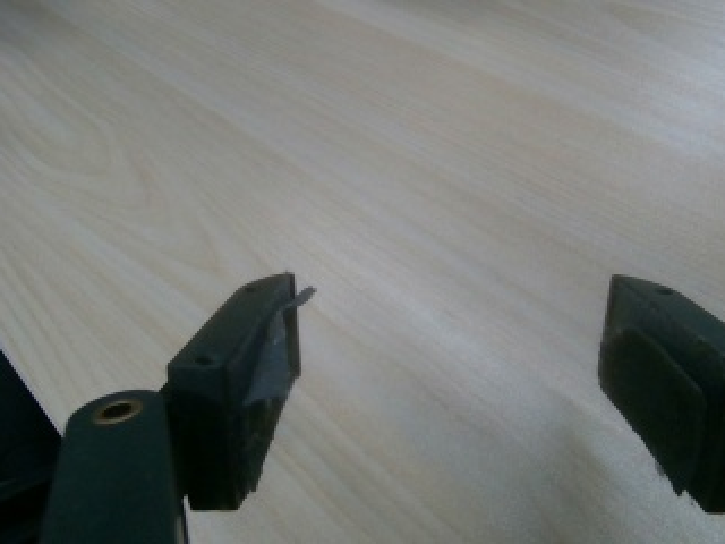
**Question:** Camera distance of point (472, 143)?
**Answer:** Estimated at 7in.

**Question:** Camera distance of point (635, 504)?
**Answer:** Estimated at 4in.

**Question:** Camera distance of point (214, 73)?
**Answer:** Estimated at 9in.

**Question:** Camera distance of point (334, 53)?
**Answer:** Estimated at 9in.

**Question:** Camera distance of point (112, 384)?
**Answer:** Estimated at 6in.

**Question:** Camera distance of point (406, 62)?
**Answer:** Estimated at 8in.

